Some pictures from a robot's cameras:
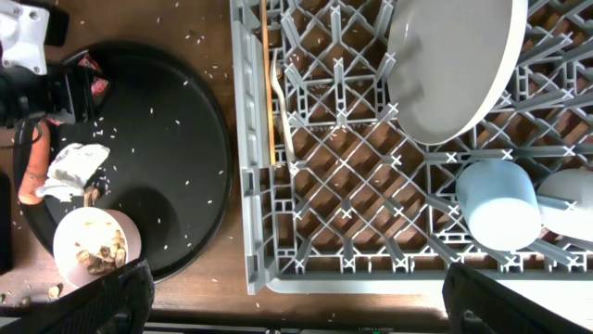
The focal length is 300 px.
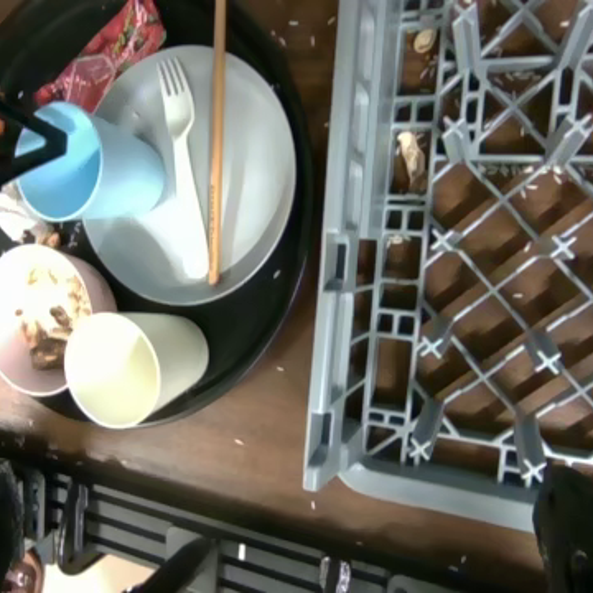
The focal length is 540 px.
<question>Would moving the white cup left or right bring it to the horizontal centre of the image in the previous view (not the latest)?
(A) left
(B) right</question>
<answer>A</answer>
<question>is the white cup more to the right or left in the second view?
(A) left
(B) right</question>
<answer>A</answer>
